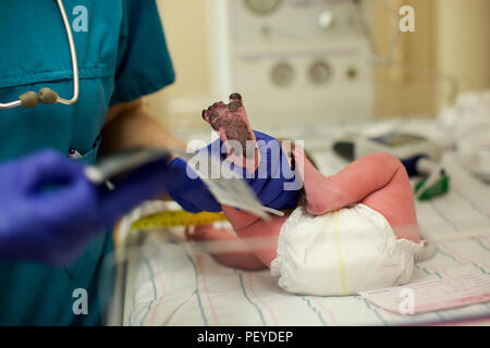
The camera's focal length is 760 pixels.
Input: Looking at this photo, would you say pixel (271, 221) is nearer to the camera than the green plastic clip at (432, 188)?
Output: Yes.
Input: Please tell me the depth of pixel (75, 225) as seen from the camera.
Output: Roughly 25 inches.
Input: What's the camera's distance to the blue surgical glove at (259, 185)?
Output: Roughly 33 inches.
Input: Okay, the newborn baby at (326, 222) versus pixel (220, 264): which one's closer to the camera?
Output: The newborn baby at (326, 222).
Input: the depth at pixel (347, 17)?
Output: Roughly 61 inches.
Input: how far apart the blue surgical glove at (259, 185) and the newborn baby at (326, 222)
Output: Roughly 4 inches.
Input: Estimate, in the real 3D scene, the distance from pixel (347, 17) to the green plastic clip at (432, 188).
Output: Roughly 20 inches.
